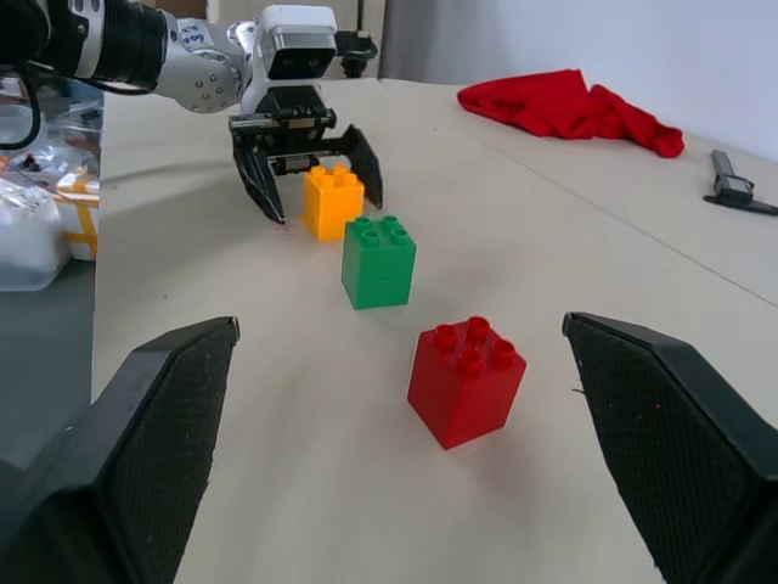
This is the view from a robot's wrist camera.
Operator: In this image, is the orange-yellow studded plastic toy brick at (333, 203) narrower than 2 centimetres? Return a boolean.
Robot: False
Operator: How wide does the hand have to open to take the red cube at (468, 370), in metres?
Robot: 0.050
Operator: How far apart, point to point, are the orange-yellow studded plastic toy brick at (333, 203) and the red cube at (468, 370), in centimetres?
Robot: 17.1
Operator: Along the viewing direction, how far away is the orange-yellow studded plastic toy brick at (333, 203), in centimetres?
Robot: 31.1
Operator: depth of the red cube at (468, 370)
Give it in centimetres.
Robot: 17.7
